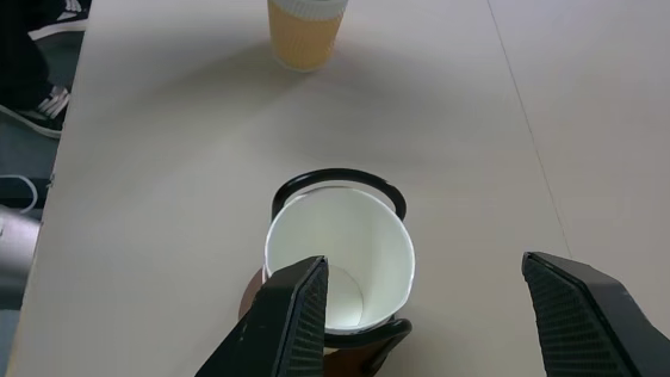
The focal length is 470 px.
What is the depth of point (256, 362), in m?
0.07
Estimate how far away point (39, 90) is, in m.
1.07
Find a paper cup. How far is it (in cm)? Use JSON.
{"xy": [305, 10], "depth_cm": 34.6}
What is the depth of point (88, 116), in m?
0.34
